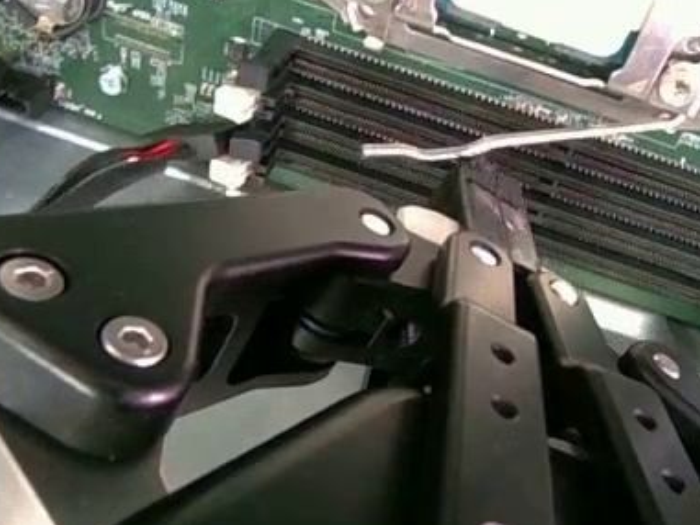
(1) nearer the camera? the green motherboard near column 158, row 0 or the surface at column 454, row 278
Reply in plain English.
Solution: Closer: the surface at column 454, row 278
(2) From the camera's point of view, is the surface at column 688, row 386 more than 60 mm away?
Solution: Yes
(3) In the actual world, the surface at column 454, row 278 is how far from the green motherboard near column 158, row 0? Reply in plain English.
Solution: The distance is about 117 mm.
(4) what depth is the surface at column 201, row 125 at
Reply in plain English.
Solution: Somewhere near 186 mm.
(5) How far is the surface at column 151, row 81 to the surface at column 688, row 386? Reply in plain English.
Solution: approx 153 mm
